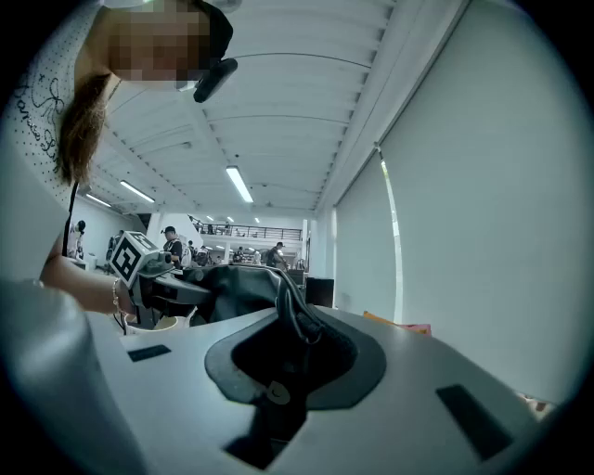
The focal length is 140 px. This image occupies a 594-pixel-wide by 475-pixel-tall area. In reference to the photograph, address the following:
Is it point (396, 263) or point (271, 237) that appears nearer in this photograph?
point (396, 263)

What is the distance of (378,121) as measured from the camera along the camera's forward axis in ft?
3.574

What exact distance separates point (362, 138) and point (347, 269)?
1913 mm

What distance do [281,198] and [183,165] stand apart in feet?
7.681

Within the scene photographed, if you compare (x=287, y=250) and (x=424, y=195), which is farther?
(x=287, y=250)

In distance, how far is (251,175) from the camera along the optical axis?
2.611 meters

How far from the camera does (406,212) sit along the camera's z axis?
99.7cm

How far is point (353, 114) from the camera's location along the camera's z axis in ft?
4.233

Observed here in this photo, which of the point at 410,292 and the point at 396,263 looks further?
the point at 396,263

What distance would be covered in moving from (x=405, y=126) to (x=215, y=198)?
425.9 cm

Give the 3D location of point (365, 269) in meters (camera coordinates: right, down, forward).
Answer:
(0.862, 0.425, 1.650)

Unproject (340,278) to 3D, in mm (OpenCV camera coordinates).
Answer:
(809, 806, 2517)

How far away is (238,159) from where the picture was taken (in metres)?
2.141

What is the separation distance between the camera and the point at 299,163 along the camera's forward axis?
226.2 cm

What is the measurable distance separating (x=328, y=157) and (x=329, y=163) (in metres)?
0.162

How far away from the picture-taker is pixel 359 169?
1793 mm

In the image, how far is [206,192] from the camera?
3241 millimetres
